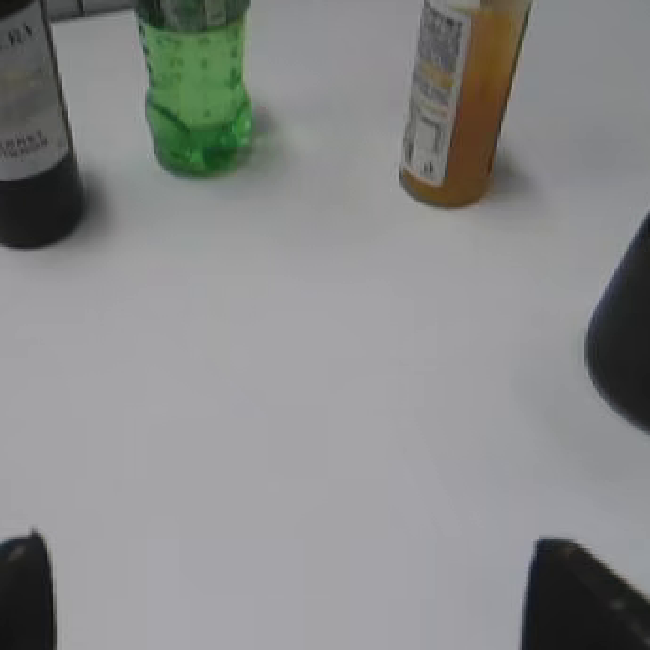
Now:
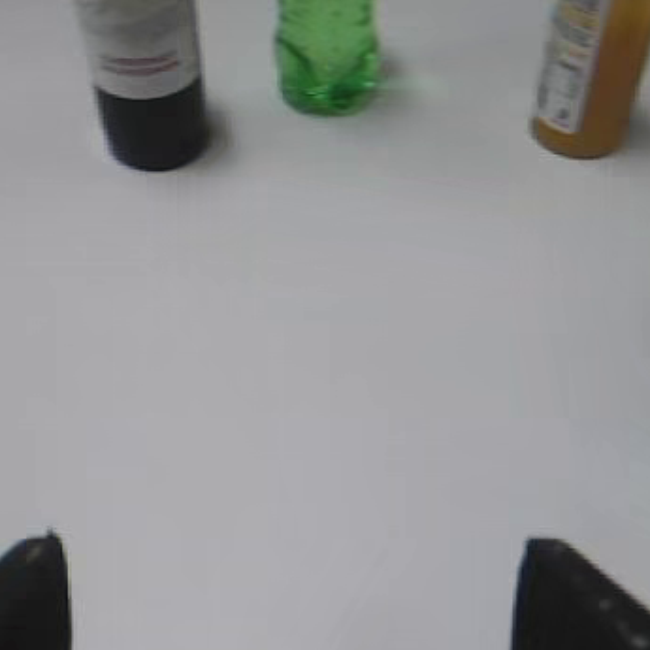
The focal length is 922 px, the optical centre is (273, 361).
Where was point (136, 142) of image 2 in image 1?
[9, 221]
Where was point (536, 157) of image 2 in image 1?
[406, 208]
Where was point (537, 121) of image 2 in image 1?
[406, 172]
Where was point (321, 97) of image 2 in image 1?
[196, 159]
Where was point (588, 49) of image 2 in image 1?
[448, 107]
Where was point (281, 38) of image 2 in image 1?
[153, 103]
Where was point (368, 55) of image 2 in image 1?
[240, 114]
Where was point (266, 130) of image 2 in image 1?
[144, 195]
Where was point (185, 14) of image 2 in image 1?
[50, 93]
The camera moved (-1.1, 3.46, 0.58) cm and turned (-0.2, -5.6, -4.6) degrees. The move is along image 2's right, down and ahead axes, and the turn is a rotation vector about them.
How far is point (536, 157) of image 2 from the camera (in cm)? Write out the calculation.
Same point in image 1: (406, 208)
Lens distortion: small
Corrected for the turn = (406, 208) rotated by (0.2, 5.6, 4.6) degrees = (512, 217)
Disparity in y = 217 - 157 = 60 px
Pixels from centre = 217 - 361 = -144 px
Depth = (focal length * move down - pixels from centre * move ahead) / disparity = (922 * 3.46 - (-144) * 0.58) / 60 = (3190.12 - (-83.52)) / 60 = 3273.64 / 60 = 54.6 cm
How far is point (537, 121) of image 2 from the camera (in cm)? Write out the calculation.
Same point in image 1: (406, 172)
Lens distortion: small
Corrected for the turn = (406, 172) rotated by (0.2, 5.6, 4.6) degrees = (515, 180)
Disparity in y = 180 - 121 = 59 px
Pixels from centre = 180 - 361 = -181 px
Depth = (focal length * move down - pixels from centre * move ahead) / disparity = (922 * 3.46 - (-181) * 0.58) / 59 = (3190.12 - (-104.98)) / 59 = 3295.1 / 59 = 55.8 cm
